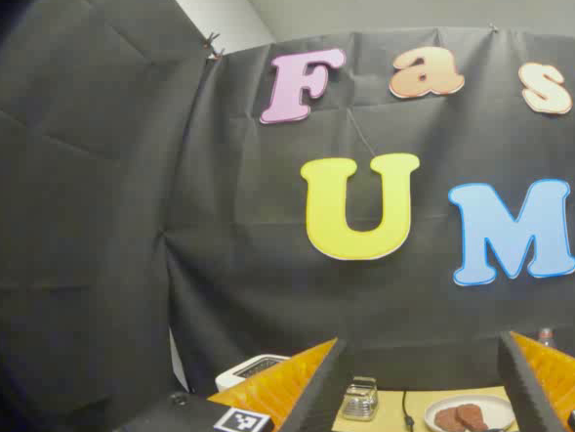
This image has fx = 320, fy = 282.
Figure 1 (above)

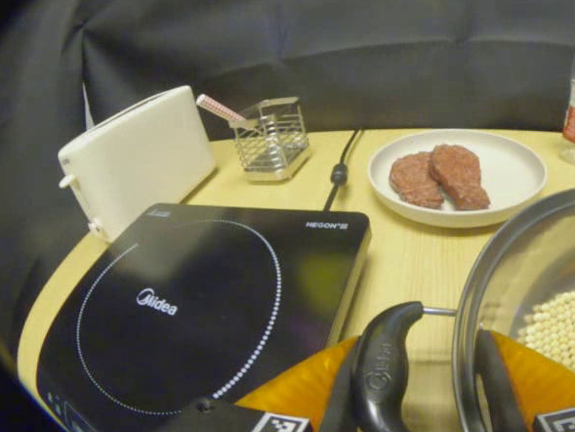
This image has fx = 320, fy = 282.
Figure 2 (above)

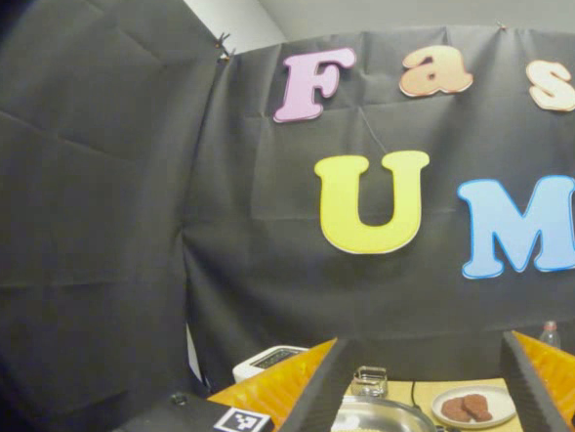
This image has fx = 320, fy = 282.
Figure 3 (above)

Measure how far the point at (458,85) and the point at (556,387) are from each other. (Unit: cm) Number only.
110.2

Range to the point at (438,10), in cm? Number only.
186.3

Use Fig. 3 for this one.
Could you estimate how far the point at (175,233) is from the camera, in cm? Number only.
112.3

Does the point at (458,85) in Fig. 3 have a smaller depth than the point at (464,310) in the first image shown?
No.

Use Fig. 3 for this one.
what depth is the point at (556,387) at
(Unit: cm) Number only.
6.0

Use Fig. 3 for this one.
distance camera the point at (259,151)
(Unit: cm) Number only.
112.9

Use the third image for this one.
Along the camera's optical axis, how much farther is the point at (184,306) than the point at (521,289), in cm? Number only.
41.9

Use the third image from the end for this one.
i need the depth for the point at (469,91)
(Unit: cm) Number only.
82.9

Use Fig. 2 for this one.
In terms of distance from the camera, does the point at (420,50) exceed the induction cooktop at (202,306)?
Yes.

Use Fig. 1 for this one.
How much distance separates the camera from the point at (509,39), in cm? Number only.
81.8

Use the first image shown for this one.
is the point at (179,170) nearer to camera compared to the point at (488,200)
No.

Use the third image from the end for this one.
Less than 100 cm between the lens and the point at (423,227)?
Yes.

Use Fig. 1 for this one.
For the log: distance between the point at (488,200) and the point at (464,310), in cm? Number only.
36.0

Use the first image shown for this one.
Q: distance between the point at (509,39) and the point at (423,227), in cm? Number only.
96.2

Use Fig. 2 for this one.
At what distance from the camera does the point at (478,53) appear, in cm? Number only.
37.4

